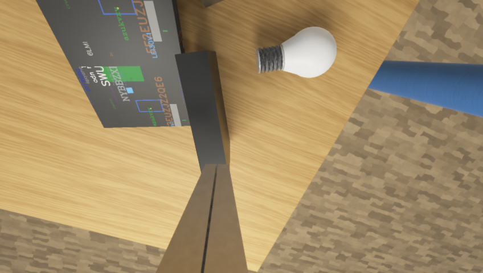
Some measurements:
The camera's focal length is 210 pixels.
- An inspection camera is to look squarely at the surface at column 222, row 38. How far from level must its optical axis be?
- 90°
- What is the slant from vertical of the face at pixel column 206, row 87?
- 90°
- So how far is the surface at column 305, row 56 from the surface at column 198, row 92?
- 110 mm
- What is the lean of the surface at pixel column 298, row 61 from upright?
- 63°
